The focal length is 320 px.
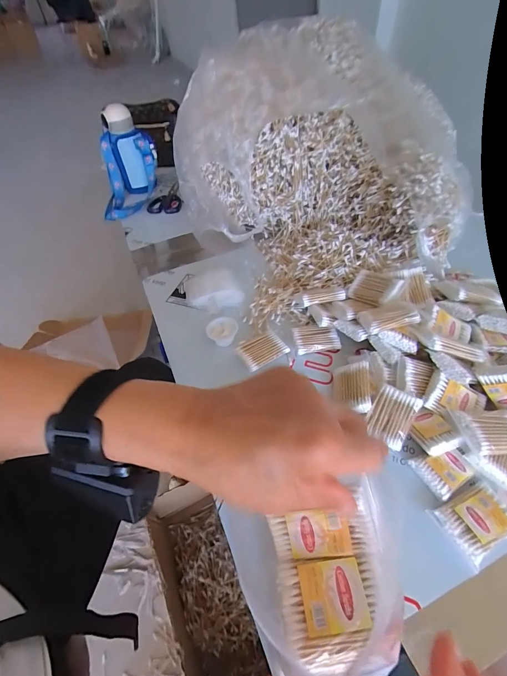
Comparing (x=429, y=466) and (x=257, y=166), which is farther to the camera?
(x=257, y=166)

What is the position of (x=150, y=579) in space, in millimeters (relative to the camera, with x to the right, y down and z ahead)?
(-231, 538, 722)

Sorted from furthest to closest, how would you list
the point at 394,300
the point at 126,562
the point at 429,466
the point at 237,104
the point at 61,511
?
1. the point at 126,562
2. the point at 237,104
3. the point at 394,300
4. the point at 429,466
5. the point at 61,511

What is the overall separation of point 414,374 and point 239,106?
0.59 meters

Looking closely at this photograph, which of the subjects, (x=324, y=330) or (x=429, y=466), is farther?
(x=324, y=330)

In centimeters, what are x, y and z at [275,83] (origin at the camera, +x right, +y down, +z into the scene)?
(4.3, -48.4, 61.5)

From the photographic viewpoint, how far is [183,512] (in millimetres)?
798

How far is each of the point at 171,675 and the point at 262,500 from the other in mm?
717

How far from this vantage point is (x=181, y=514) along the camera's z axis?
79.5 centimetres

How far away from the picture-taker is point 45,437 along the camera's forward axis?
0.19m

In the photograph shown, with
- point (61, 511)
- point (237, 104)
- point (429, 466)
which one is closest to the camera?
point (61, 511)

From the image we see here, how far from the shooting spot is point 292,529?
0.24m

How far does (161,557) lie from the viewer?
2.082 feet

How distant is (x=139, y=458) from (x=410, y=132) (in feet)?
2.58

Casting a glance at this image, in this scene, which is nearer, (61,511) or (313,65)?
(61,511)

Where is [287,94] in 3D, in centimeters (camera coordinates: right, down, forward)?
(6.5, -47.0, 62.5)

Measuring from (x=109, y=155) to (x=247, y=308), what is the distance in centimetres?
65.0

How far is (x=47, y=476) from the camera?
35.3cm

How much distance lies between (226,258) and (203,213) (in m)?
0.11

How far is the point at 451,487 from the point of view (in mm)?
386

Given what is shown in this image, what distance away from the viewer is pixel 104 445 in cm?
18.6

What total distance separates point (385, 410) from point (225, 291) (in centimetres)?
34.6

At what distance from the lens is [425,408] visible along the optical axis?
438 mm
